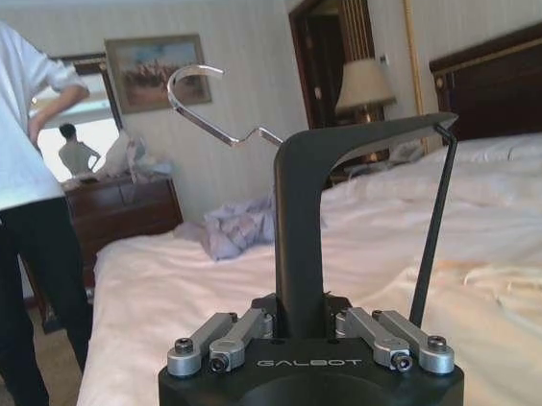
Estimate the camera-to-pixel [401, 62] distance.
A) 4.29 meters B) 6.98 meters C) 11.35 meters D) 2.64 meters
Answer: D) 2.64 meters
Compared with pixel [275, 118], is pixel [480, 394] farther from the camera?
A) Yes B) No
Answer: B) No
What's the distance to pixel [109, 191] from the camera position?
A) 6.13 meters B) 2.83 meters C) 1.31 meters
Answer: B) 2.83 meters
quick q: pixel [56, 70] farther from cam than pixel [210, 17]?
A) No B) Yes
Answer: A) No
